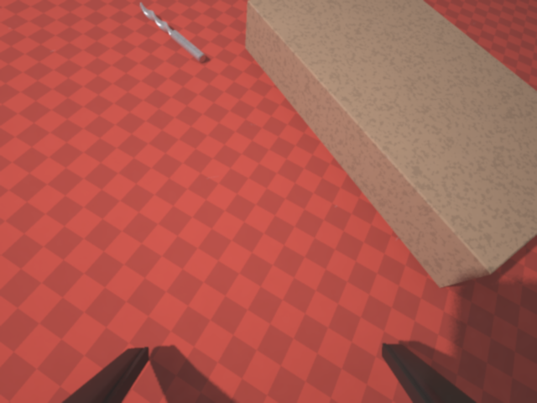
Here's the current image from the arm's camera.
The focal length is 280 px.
**Question:** What lateral and vertical jog brings the TCP onto the line toward the drill bit @ 174,35?
**Answer:** It needs 7.0 cm left and 18.5 cm up.

**Question:** the spot at 225,369 or the box @ 411,122 closer to fingers
**Answer:** That's the spot at 225,369.

**Question:** How far is the spot at 333,391 from the fingertips, broken down into sideways, up-down and forward-back?
**Answer:** Looks like 3.1 cm right, 2.4 cm down and 0.7 cm forward.

